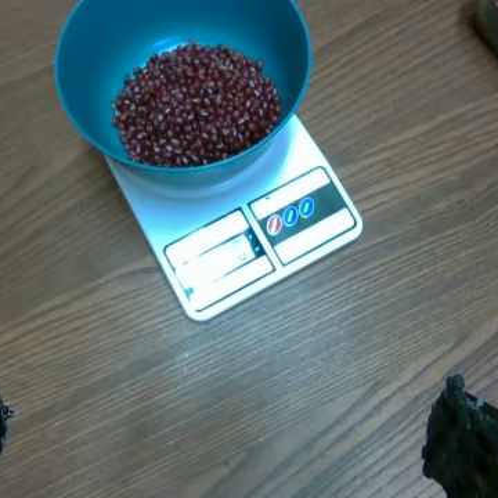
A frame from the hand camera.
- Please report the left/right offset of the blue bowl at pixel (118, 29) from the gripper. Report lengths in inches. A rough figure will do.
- Left 3 inches
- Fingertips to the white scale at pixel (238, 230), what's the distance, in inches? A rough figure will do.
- ~10 inches
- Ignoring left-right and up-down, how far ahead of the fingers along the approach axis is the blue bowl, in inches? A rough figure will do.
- ~12 inches
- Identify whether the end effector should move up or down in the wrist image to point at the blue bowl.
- Up
